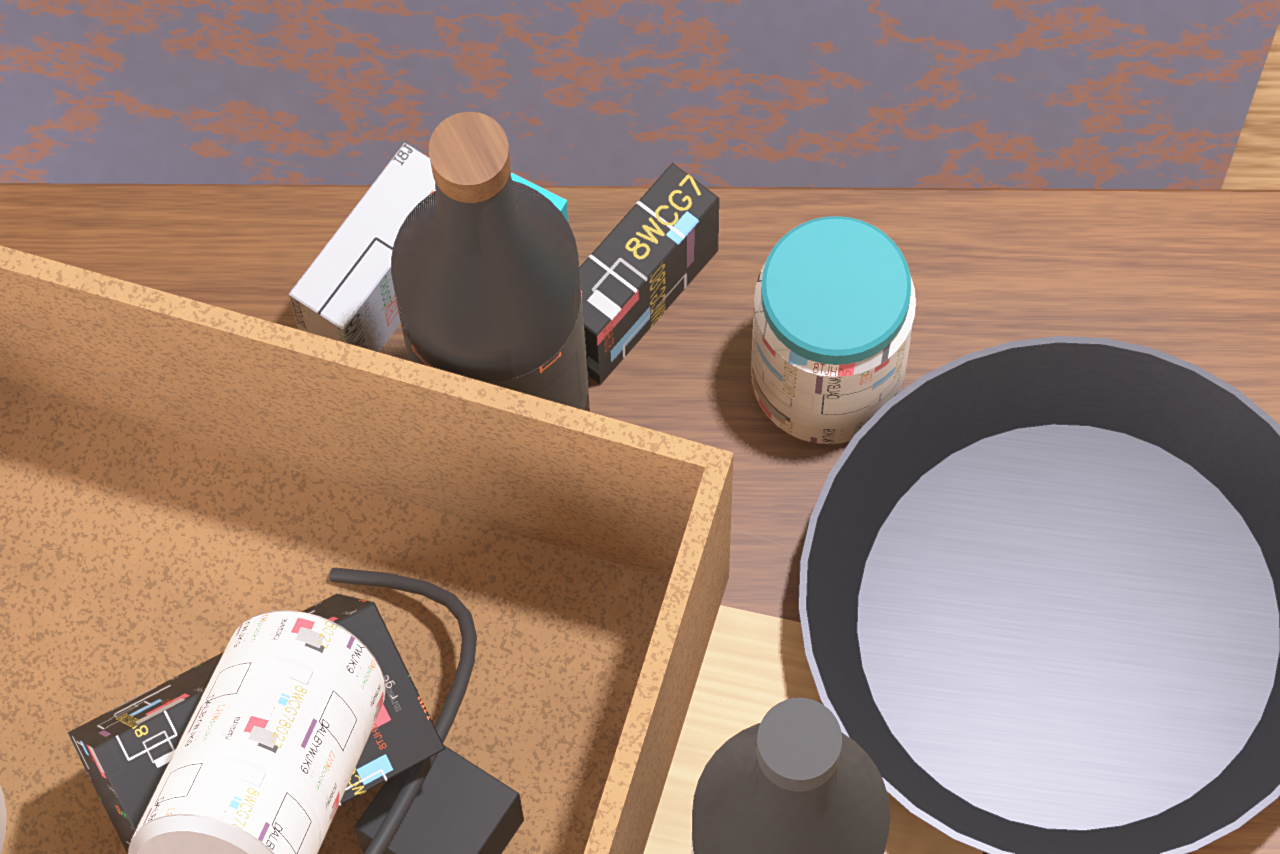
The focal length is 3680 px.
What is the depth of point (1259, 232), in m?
1.687
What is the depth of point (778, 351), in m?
1.570
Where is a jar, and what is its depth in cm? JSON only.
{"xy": [831, 328], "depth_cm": 155.2}
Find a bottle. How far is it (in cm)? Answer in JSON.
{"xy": [791, 789], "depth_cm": 131.0}
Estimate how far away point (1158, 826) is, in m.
1.578
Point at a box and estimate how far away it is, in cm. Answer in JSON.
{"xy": [645, 266], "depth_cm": 161.6}
